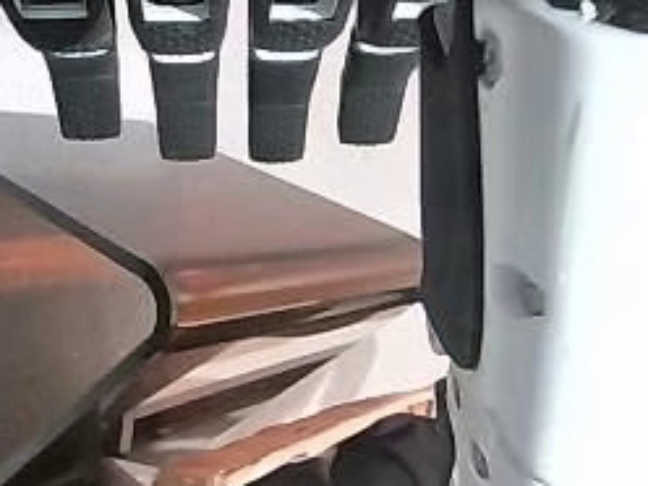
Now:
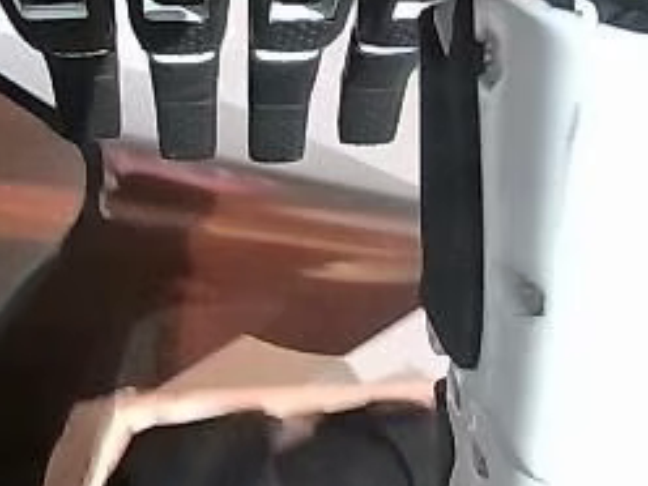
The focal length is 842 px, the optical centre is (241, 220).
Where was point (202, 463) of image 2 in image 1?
out of view
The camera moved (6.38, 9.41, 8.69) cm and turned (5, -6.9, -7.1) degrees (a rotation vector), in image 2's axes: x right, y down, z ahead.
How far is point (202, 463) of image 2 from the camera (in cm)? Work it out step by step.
In image 1: out of view, so can't triangulate
Depth ≈ 30.9 cm
